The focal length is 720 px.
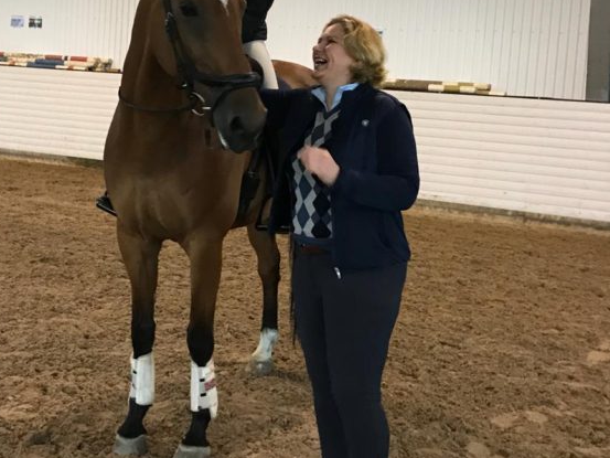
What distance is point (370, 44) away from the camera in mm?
1982

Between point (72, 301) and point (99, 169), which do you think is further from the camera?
point (99, 169)

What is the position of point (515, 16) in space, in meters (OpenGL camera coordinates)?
(2.72, 2.78, -9.55)

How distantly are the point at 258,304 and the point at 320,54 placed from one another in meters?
2.86

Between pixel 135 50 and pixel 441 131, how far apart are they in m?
6.29

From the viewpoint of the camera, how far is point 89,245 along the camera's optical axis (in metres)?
5.72

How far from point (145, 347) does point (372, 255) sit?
45.2 inches

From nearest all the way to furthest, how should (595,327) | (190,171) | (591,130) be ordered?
(190,171) → (595,327) → (591,130)

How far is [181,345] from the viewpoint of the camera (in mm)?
3786

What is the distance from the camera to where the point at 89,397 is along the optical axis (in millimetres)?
3094

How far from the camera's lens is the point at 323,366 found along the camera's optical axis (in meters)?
2.19

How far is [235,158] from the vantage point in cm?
268

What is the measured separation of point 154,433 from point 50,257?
2772 mm

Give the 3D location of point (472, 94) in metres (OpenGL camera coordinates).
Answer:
(1.90, 1.56, -8.46)

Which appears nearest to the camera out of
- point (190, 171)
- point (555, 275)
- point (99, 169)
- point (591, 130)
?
point (190, 171)

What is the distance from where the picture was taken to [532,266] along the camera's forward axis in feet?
20.3

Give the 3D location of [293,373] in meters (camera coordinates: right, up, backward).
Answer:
(-0.06, -0.70, -3.65)

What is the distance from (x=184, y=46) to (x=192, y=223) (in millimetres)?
659

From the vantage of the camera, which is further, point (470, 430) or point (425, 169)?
point (425, 169)

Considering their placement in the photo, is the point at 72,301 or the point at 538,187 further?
the point at 538,187

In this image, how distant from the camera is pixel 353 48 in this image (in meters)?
1.98

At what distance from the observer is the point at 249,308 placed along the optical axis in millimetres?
4589

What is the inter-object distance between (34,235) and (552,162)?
17.7 ft
